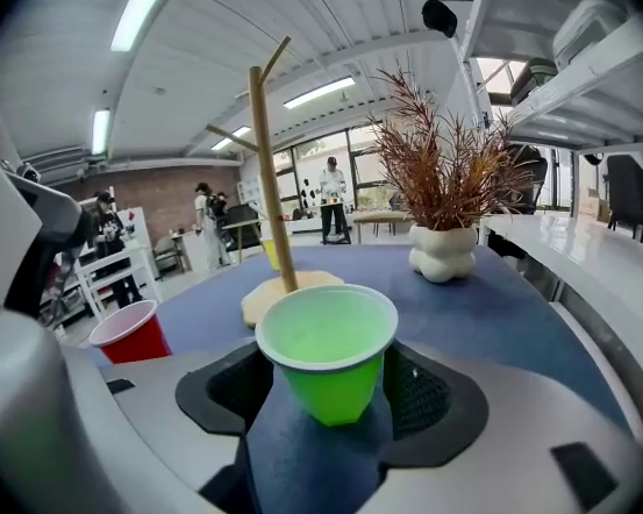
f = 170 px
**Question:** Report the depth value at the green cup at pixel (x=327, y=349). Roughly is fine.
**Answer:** 10 cm

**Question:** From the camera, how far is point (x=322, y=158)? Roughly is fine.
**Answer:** 429 cm

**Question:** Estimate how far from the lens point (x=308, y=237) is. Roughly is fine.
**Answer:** 426 cm

